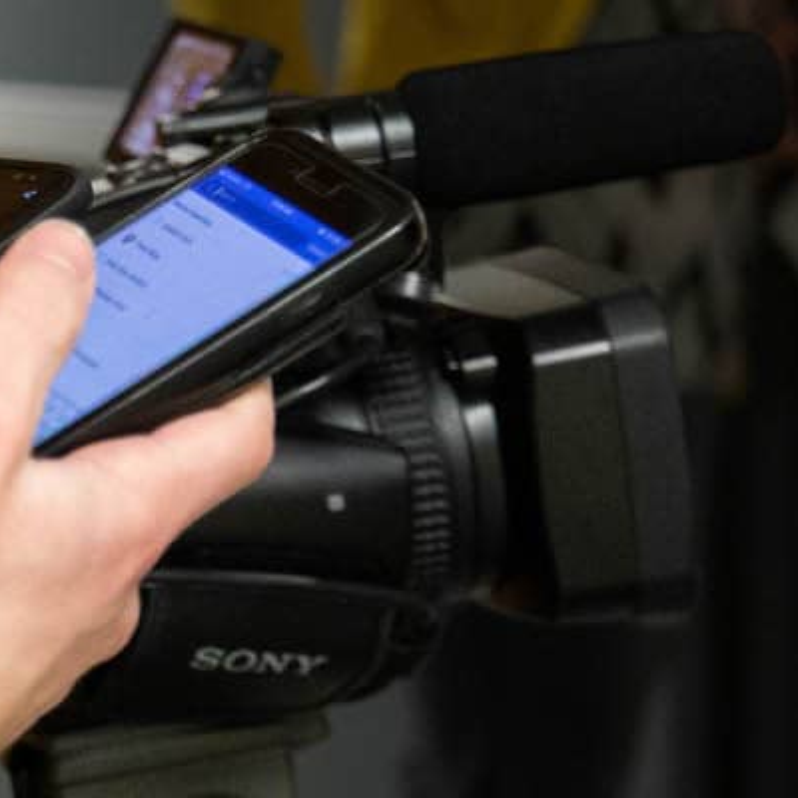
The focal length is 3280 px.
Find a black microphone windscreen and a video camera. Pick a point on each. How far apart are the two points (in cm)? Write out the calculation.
Black microphone windscreen: pixel (591, 116), depth ≈ 91.4 cm
Video camera: pixel (437, 388), depth ≈ 92.1 cm
Difference in the image plane ≈ 8.6 cm
Depth difference = 92.1 - 91.4 = 0.7 cm
Distance = √(difference in the image plane² + depth difference²) = √(8.6² + 0.7²) = 8.6 cm
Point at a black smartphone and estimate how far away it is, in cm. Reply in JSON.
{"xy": [178, 300], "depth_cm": 77.6}
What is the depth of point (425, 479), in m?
0.901
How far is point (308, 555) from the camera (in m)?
0.883
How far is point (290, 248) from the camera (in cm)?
78.8
